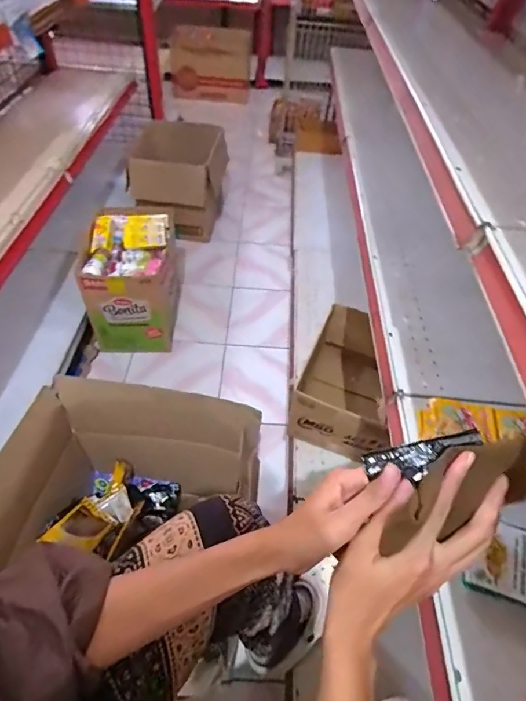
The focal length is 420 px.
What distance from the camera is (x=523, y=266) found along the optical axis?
0.371m

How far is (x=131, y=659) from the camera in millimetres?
354

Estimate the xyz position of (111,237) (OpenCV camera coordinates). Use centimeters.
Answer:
(-45.8, -34.3, 128.5)

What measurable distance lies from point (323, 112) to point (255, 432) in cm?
198.5

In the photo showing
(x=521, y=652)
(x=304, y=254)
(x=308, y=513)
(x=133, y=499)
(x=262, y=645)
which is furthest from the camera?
(x=304, y=254)

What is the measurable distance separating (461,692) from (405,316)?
1.668 ft

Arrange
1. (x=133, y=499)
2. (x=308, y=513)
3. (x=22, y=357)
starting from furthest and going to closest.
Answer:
1. (x=22, y=357)
2. (x=133, y=499)
3. (x=308, y=513)

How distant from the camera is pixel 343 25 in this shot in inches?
67.04

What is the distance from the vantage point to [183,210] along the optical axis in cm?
153.1

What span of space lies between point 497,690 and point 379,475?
269mm

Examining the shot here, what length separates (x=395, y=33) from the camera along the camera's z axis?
1.588m

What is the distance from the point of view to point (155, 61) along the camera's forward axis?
70.71 inches

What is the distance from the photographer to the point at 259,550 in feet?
1.130

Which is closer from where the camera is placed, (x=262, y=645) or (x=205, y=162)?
(x=262, y=645)

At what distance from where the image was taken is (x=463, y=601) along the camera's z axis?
1.467 feet

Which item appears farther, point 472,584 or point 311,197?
point 311,197

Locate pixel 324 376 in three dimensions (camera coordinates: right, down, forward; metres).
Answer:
(0.165, 0.071, 1.137)

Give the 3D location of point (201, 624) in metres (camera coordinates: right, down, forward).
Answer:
(-0.055, 0.243, 0.377)

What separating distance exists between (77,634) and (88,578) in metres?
0.037

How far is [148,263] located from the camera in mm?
1172

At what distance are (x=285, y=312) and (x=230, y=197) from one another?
3.085 feet

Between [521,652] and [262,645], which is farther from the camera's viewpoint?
[262,645]

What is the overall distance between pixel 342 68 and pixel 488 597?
1.527 m
